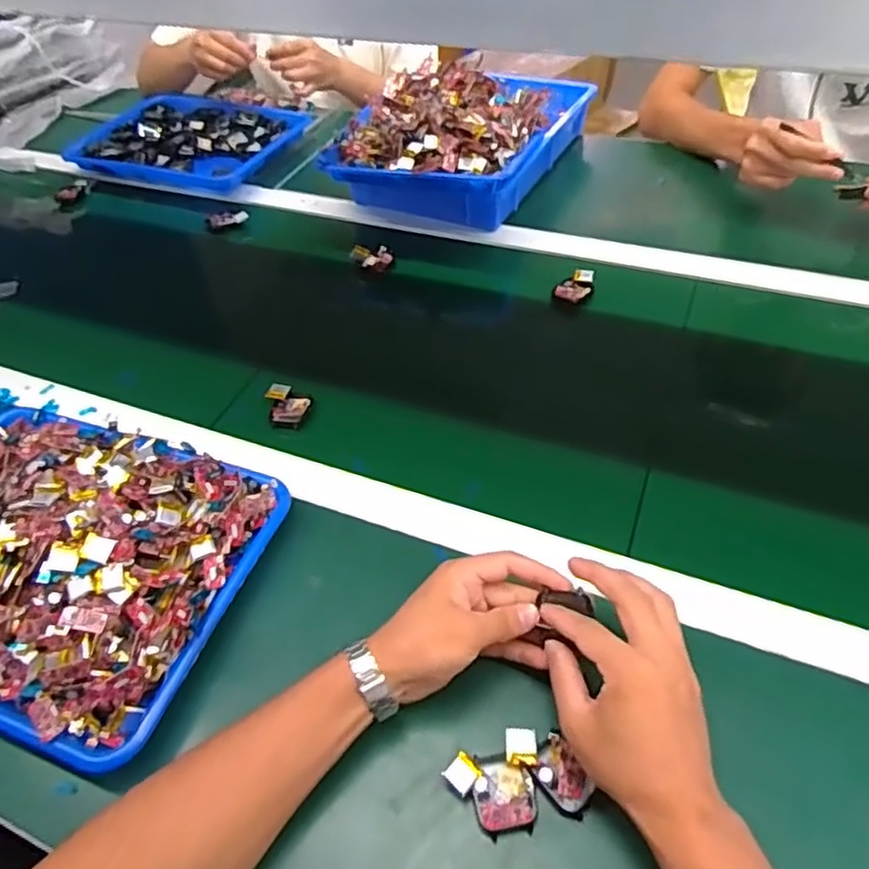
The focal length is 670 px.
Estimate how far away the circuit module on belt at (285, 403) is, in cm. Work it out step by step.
Opposite edges: (265, 398), (312, 398)
Actual span ~ 4.8 cm
Span in pixels = 312 - 265 = 47 px
Distance from the camera = focal length * actual span / span in pixels = 670 * 4.8 / 47 = 68.4 cm
